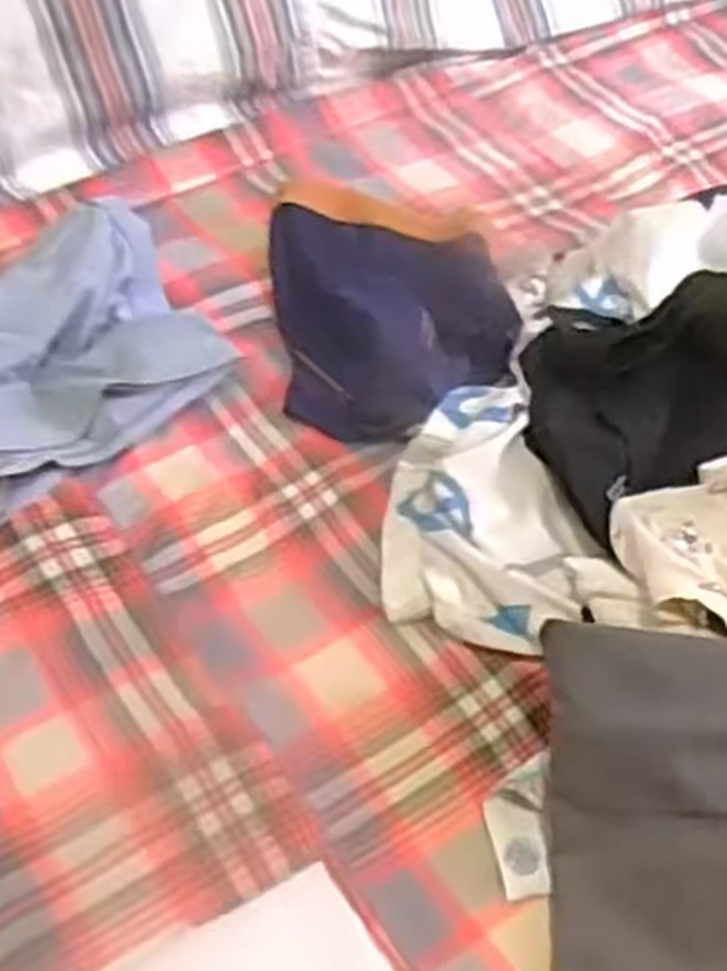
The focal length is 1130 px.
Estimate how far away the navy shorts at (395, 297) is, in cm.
82.2
